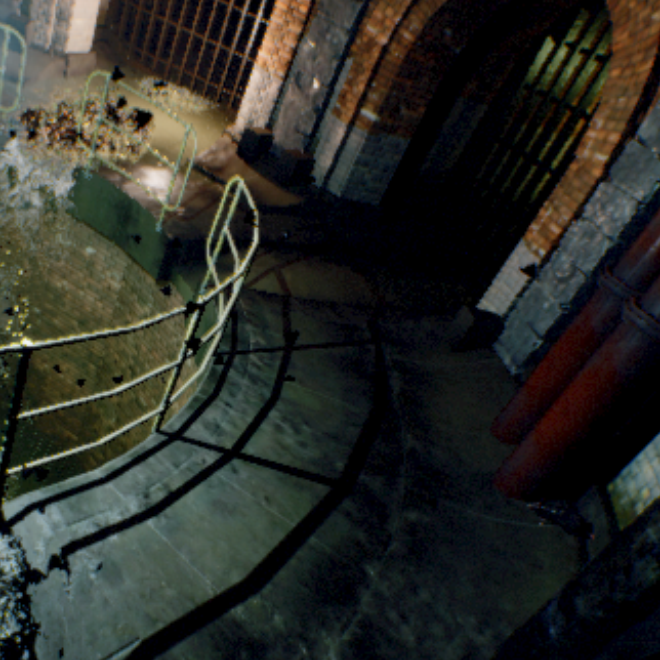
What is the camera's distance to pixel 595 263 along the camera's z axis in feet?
23.3

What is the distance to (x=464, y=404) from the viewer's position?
283 inches

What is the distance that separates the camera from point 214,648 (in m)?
3.57

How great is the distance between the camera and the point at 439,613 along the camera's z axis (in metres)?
4.46

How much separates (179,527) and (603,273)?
13.6 ft

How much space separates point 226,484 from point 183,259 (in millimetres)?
4503

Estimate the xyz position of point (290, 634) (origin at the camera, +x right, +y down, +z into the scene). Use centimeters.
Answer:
(-26, 192, 391)

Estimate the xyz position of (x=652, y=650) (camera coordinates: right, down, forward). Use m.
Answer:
(1.63, 1.68, 3.51)

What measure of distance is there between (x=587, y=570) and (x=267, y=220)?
734 centimetres

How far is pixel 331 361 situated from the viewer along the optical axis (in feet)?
23.5

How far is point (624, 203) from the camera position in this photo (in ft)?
23.0

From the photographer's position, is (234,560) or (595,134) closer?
(234,560)

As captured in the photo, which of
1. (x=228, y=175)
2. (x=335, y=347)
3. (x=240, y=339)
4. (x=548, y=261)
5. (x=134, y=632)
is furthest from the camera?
(x=228, y=175)

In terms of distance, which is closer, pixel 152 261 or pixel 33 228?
pixel 152 261

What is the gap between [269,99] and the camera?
11184mm

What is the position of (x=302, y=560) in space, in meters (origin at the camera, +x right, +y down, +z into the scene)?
(-0.21, 1.65, 4.50)

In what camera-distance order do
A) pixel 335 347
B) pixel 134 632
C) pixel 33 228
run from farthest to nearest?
pixel 33 228 > pixel 335 347 > pixel 134 632

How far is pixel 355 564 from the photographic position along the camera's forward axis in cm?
470

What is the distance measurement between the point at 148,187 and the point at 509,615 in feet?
23.3

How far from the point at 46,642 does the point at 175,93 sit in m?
13.1

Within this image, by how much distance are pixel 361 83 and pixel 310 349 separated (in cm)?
496

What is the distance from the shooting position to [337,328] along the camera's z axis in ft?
25.9

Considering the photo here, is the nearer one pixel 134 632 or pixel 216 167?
pixel 134 632
